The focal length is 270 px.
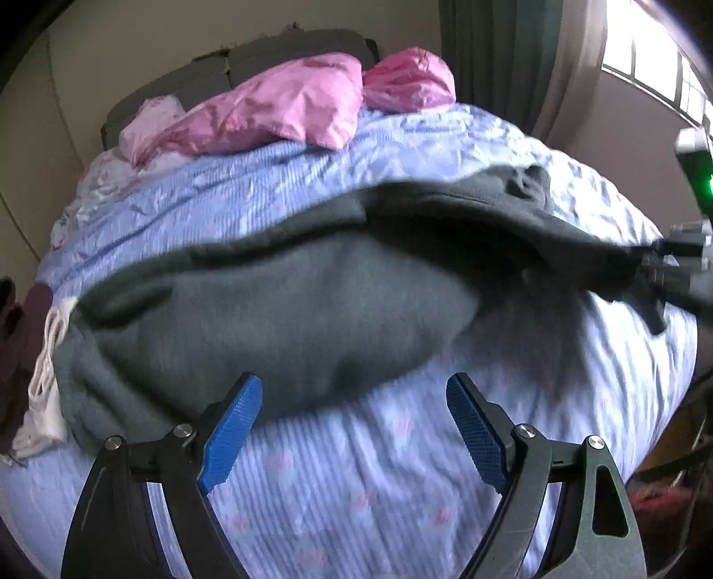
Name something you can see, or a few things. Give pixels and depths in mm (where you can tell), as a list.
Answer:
- curtain (500, 49)
- blue patterned bedspread (379, 468): 177 mm
- pink bag (410, 79): 536 mm
- grey headboard (250, 63)

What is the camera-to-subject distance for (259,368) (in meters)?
0.179

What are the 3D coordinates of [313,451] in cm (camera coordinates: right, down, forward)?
(-3.0, 11.4, 18.6)

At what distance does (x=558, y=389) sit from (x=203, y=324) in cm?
30.4

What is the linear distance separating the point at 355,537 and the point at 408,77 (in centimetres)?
87.0

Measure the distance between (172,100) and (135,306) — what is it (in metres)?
1.131

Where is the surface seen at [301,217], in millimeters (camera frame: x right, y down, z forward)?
(-46, -76, 237)

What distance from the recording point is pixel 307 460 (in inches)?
7.17

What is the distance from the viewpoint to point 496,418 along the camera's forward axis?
0.247 ft

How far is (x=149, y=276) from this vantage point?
0.186m

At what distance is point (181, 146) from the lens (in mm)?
473

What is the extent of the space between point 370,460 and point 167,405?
0.157 metres

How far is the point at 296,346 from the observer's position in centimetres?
19.4

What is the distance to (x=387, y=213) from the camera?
250 millimetres

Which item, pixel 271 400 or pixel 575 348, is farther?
pixel 575 348

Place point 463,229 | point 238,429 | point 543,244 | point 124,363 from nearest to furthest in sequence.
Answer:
1. point 238,429
2. point 124,363
3. point 543,244
4. point 463,229

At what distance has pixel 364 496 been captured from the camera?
165 mm

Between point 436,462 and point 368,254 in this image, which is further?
point 368,254
